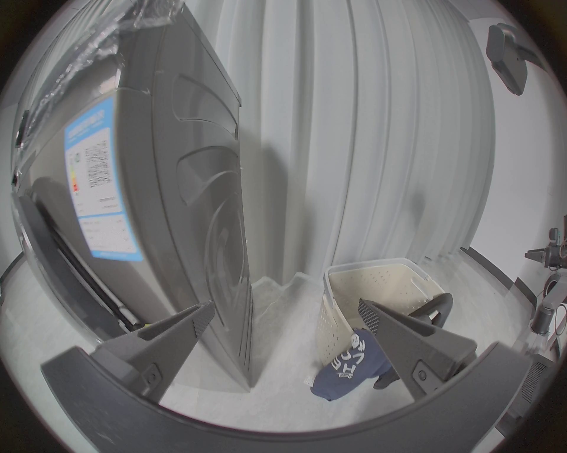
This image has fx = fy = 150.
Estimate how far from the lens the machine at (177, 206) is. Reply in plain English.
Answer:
The picture puts the machine at (177, 206) at a depth of 11.9cm.
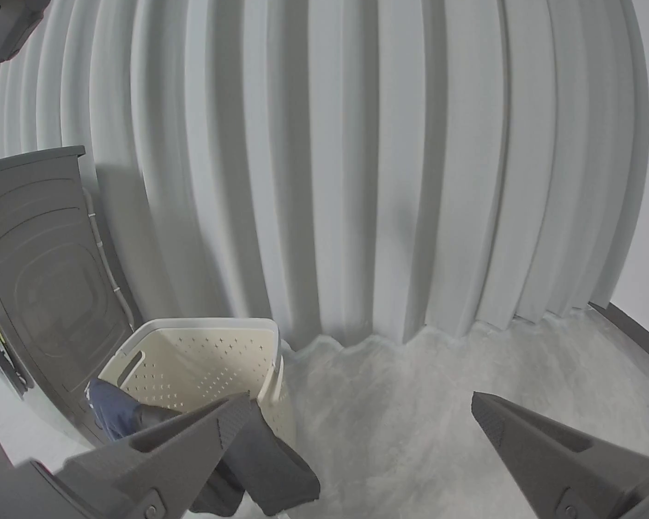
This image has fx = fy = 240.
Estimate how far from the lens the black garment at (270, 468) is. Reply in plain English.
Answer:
The picture puts the black garment at (270, 468) at a depth of 30.6cm.
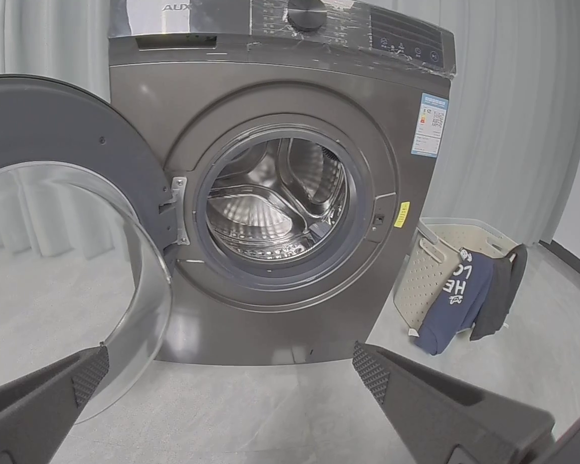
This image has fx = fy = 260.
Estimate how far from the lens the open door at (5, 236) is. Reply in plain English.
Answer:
The picture puts the open door at (5, 236) at a depth of 72.7cm.
